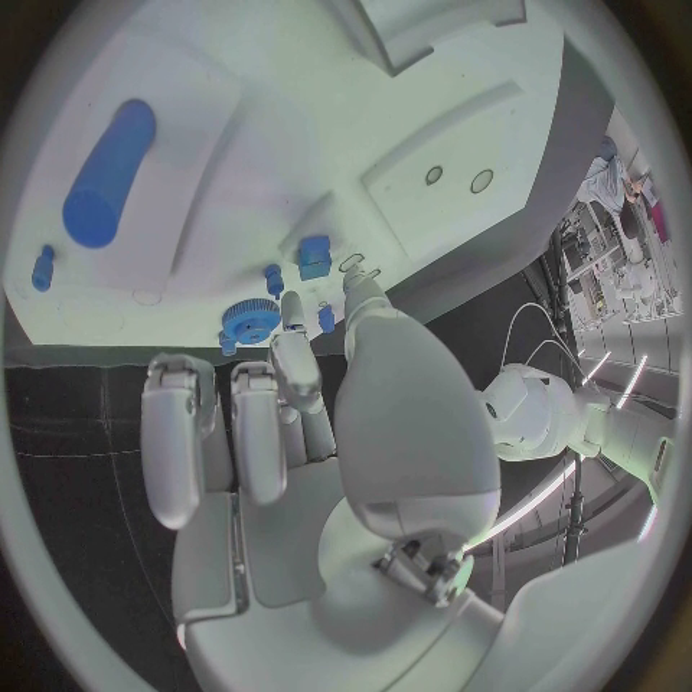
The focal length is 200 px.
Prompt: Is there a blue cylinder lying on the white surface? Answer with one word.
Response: Yes

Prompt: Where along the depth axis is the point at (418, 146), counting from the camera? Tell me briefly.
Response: Roughly 7.9 cm from the viewpoint.

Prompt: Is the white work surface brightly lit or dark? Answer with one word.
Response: Bright

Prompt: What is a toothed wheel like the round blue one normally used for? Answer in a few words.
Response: Transmitting rotation between machine parts

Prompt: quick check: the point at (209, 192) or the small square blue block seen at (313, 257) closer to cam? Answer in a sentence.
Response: The closer one is the point at (209, 192).

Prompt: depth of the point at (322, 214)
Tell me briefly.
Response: About 10.7 cm from the camera.

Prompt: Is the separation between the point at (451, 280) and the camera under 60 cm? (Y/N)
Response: Y.

